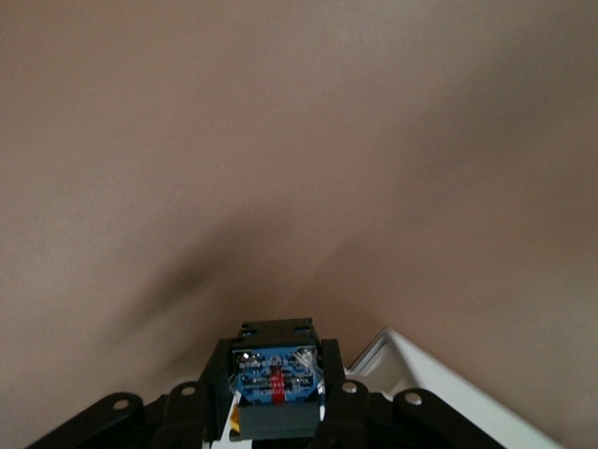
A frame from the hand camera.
Q: Please verify whether the lens is less than 90 cm from the spot at 87,192. True or false?
A: True
Q: How far away from the viewer does the spot at 503,250 sit? Report lengths in cm. A rough figure will do. Number only.
A: 43
Q: Find the depth of the spot at 465,99. Report lengths in cm. A rough figure will do. Number only.
A: 38
Q: Measure how far the spot at 503,250 and the spot at 67,417 are from each other. Report lengths in cm. A rough figure will do. Number only.
A: 58
Q: In the actual world, the spot at 494,149 is how far from the spot at 122,325? Report lengths in cm. A rough figure will do. Number only.
A: 47
